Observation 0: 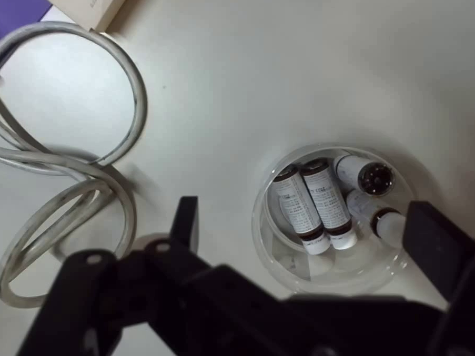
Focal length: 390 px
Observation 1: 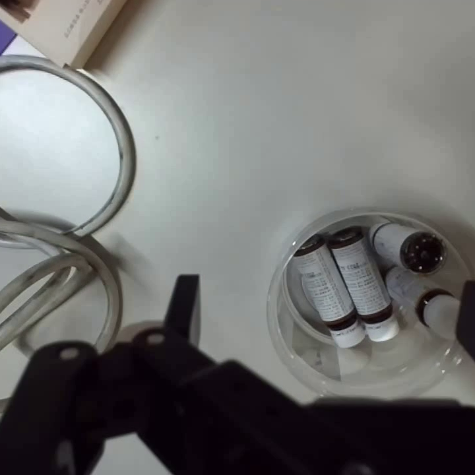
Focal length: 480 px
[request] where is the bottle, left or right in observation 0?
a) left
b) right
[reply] b)
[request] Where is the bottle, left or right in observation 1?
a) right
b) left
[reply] a)
